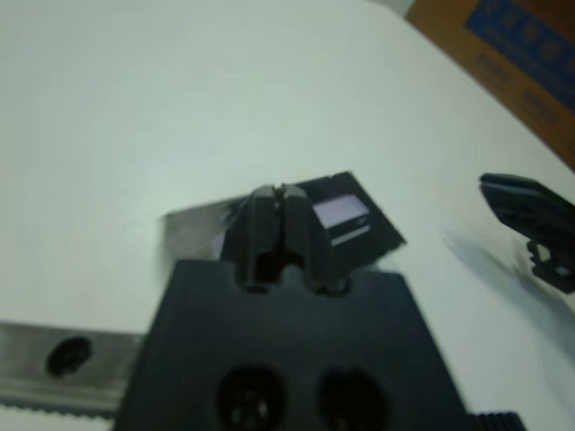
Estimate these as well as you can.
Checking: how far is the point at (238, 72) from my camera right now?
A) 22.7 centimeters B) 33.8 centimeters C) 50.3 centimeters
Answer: A
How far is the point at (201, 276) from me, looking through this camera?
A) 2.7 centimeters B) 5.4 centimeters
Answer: B
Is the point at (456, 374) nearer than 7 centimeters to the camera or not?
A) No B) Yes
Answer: A
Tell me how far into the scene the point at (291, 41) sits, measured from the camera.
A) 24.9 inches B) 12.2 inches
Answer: B
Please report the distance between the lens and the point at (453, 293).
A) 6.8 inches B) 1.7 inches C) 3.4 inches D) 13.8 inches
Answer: A
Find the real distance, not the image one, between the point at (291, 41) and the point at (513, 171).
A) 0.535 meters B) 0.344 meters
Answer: B
